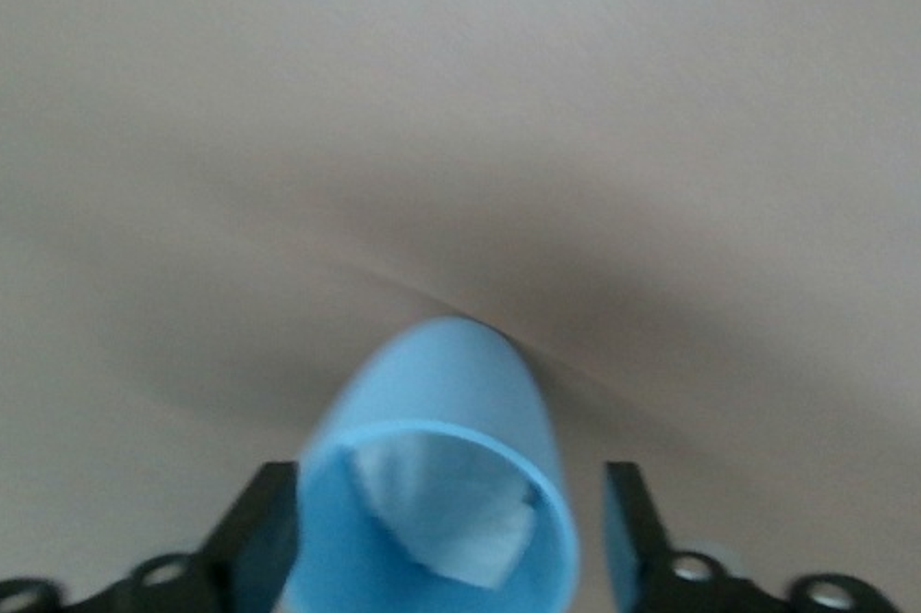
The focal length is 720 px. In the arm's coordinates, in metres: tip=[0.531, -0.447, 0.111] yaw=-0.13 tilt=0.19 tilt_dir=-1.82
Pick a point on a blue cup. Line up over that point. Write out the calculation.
Blue cup: at (449, 384)
Spot straight below the gripper: (463, 384)
Gap right in the picture ≈ -0.003 m
Gap up in the picture ≈ 0.004 m
Picture right, in the arm's axes = (cos(yaw), sin(yaw)) = (cos(-0.13), sin(-0.13)) = (0.992, -0.130)
Picture up, in the arm's axes = (-sin(yaw), cos(yaw)) = (0.130, 0.992)
Move = gap right × picture right + gap up × picture up = -0.003 × (0.992, -0.130) + 0.004 × (0.130, 0.992) = (-0.002, 0.004) m
Goal = tip + move = (0.531, -0.447) + (-0.002, 0.004) = (0.529, -0.443) m
Distance to move = √((-0.002)² + 0.004²) = 0.004 m
Lined up already (within 0.02 m)? 0.004 < 0.02, so yes
